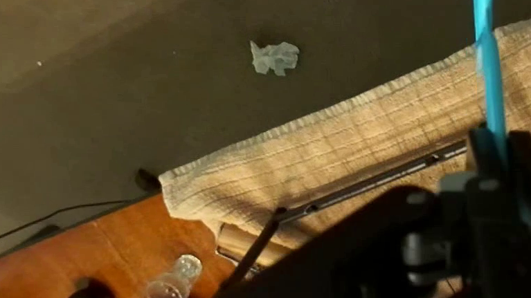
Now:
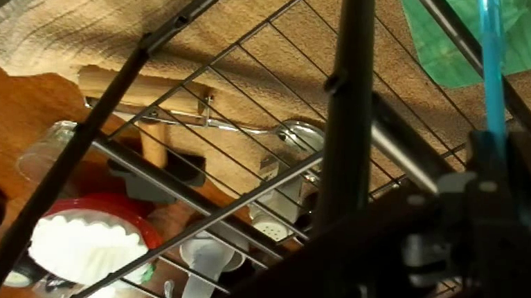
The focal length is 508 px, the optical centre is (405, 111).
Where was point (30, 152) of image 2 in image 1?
[159, 279]
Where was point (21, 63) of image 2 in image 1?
[184, 211]
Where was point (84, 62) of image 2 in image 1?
[229, 221]
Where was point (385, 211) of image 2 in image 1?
on the gripper
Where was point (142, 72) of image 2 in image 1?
[272, 239]
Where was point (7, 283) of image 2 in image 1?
out of view
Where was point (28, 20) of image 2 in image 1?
[202, 181]
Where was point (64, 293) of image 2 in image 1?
out of view
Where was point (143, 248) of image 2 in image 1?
out of view
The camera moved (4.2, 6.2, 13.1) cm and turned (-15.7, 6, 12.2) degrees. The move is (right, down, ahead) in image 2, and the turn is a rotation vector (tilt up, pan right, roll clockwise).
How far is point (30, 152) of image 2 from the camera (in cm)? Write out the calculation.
Same point in image 1: (159, 279)
Lens distortion: small
Without the rotation = (159, 279) rotated by (15.7, -6, -12.2) degrees = (136, 192)
Disparity in x = 136 − 30 = 106 px
Pixels from centre = 136 − 405 = -269 px
Depth = (focal length × move right − pixels from centre × move ahead) ÷ disparity = (508 × 4.2 − (-269) × 13.1) ÷ 106 = (2133.6 − (-3523.9)) ÷ 106 = 5657.5 ÷ 106 = 53.4 cm
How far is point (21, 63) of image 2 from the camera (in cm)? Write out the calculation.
Same point in image 1: (184, 211)
Lens distortion: small
Without the rotation = (184, 211) rotated by (15.7, -6, -12.2) degrees = (138, 124)
Disparity in x = 138 − 21 = 117 px
Pixels from centre = 138 − 405 = -267 px
Depth = (focal length × move right − pixels from centre × move ahead) ÷ disparity = (508 × 4.2 − (-267) × 13.1) ÷ 117 = (2133.6 − (-3497.7)) ÷ 117 = 5631.3 ÷ 117 = 48.1 cm
